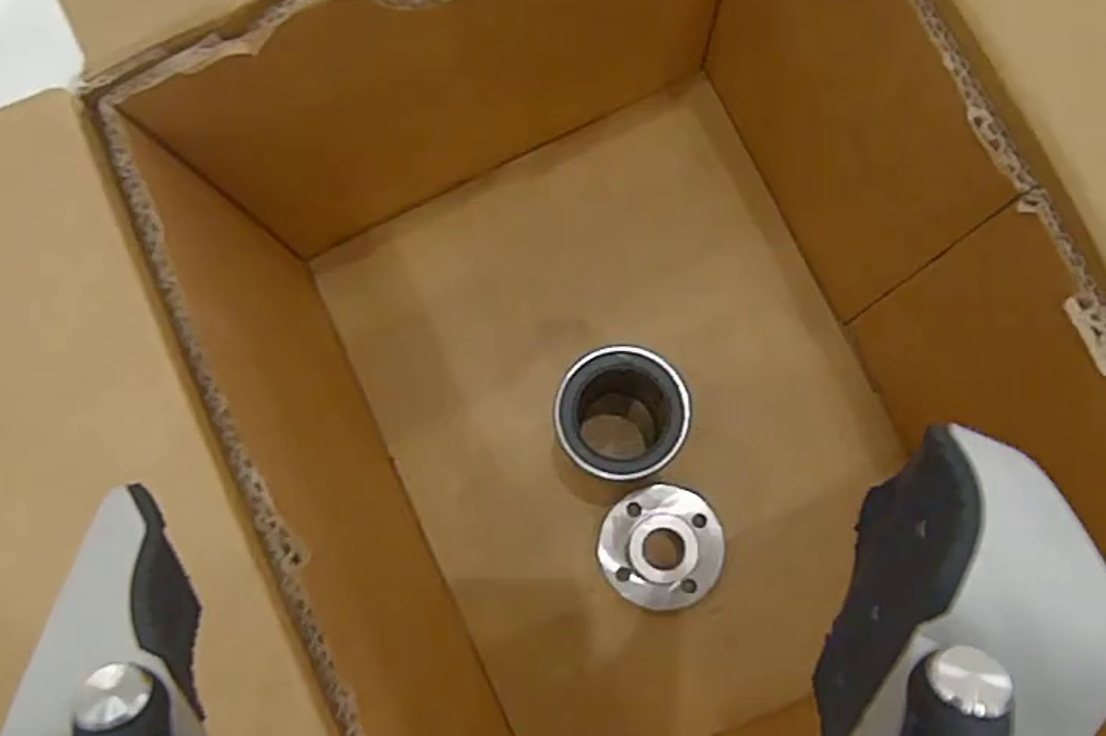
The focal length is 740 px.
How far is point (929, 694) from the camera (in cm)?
7.4
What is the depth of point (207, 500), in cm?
19.8
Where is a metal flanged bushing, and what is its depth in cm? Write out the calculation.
Location: (660, 545)
Endpoints: (630, 495), (694, 603)
Apparent span = √((694 - 630)² + (603 - 495)²) = 126 px
Physical span ≈ 5.7 cm
Depth = focal length · physical span / apparent span = 740 · 5.7 / 126 = 33.5 cm
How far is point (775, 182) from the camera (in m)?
0.33
